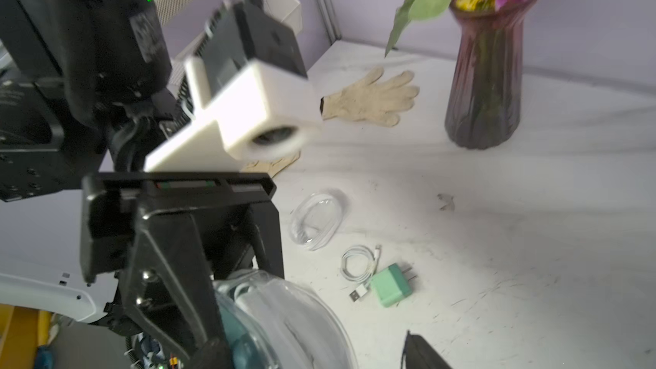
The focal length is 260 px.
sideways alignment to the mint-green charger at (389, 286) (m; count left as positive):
-0.106
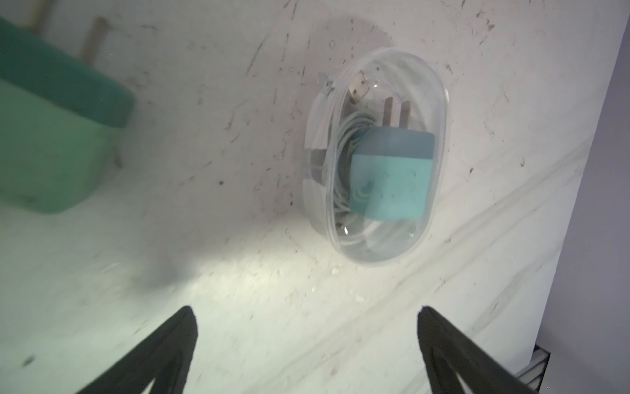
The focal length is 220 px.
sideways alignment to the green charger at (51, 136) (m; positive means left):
0.080
